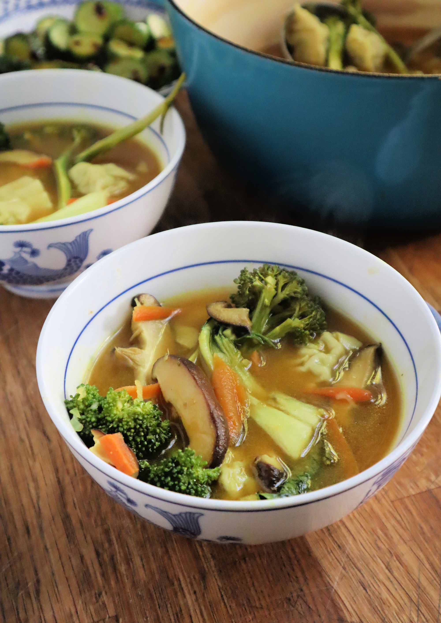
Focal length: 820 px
Prompt: Estimate the distance from the camera to pixel (333, 131). I need it in cm.
Response: ~35.7cm

Prompt: At what distance from the camera does the sliced shiitake mushroom @ (194, 405) appear, in cm?
Response: ~29.6cm

Prompt: Which object lies further away from the lens, the broccoli stem @ (130, 127) or the broccoli floret @ (120, 418)?
Response: the broccoli stem

Prompt: Which one is less deep in the scene, pixel (306, 135) or pixel (12, 165)?
Response: pixel (306, 135)

Prompt: From this vantage point, how far off is the julienned carrot @ (229, 397), in cm?
Response: ~31.5cm

Prompt: What's the camera's distance to pixel (130, 38), in cm?
Response: ~50.1cm

